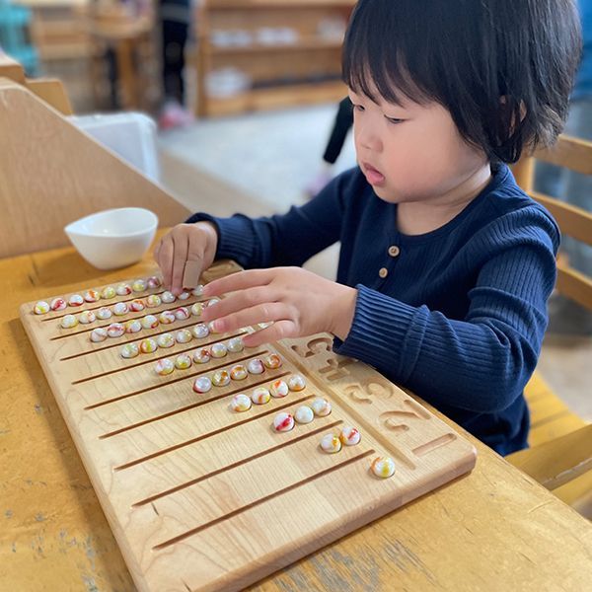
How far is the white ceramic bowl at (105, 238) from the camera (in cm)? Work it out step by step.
Edge pixels: (68, 238), (157, 217)
True size ~ 13.2 cm
Apparent size = sqrt((157 - 68)**2 + (238 - 217)**2) = 91 px
Focal length ~ 610 px
Distance = focal length * true size / apparent size = 610 * 13.2 / 91 = 88.5 cm
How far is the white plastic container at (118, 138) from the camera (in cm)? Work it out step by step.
Edge pixels: (70, 117), (160, 182)
True size ~ 20.3 cm
Apparent size = sqrt((160 - 70)**2 + (182 - 117)**2) = 111 px
Distance = focal length * true size / apparent size = 610 * 20.3 / 111 = 111.6 cm
